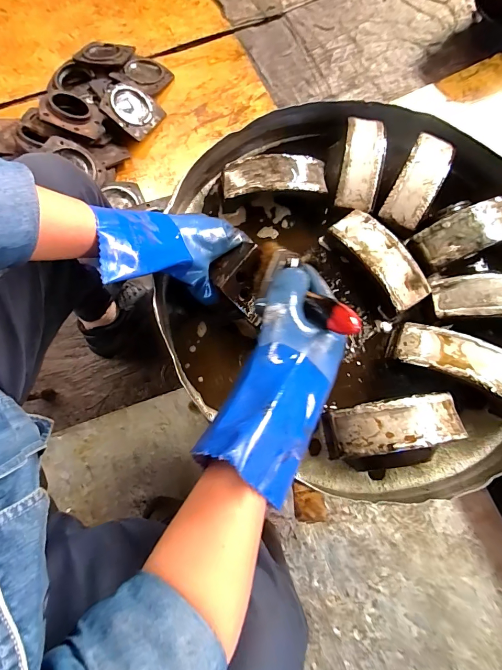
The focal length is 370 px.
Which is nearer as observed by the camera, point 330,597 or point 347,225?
point 347,225

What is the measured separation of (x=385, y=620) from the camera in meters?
0.779

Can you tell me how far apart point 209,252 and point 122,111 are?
851 mm

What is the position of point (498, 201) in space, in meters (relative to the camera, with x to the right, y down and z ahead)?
(0.360, -0.200, 0.560)

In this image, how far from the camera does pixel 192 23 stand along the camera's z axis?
4.040 ft

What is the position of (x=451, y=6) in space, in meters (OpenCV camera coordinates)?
(0.712, -1.188, 1.296)

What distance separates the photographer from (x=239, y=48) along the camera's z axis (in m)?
1.179

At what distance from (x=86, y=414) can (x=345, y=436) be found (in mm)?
606

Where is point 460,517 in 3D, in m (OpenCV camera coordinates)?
(0.421, 0.366, 0.824)

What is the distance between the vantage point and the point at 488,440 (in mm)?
548

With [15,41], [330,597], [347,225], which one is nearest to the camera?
[347,225]

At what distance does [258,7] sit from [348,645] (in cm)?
185.7

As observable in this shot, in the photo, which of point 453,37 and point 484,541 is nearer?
point 484,541

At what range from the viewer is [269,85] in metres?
1.163

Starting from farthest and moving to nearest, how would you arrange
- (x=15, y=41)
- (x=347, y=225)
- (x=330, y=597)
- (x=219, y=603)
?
(x=15, y=41) → (x=330, y=597) → (x=347, y=225) → (x=219, y=603)

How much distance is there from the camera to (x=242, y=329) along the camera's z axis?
55.6 centimetres

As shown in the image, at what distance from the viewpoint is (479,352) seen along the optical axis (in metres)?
0.501

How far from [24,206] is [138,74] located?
1137 mm

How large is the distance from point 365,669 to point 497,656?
0.807ft

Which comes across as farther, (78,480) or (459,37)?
(459,37)

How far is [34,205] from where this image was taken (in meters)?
0.302

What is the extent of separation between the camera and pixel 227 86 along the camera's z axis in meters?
1.135

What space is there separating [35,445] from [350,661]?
761mm
